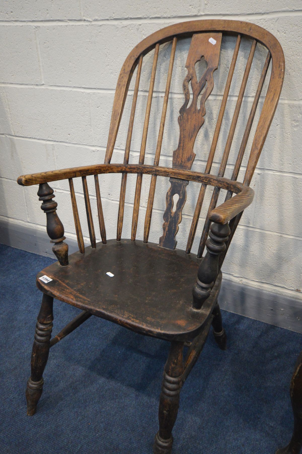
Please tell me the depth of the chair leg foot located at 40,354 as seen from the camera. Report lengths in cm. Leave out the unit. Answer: 118.8
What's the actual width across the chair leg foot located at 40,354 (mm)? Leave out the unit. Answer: 42
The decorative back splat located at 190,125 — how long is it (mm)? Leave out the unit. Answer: 642
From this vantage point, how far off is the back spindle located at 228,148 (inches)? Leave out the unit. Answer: 48.7
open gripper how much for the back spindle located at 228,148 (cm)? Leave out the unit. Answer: 1.5
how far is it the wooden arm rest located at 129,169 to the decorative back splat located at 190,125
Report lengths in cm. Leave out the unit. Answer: 22.4
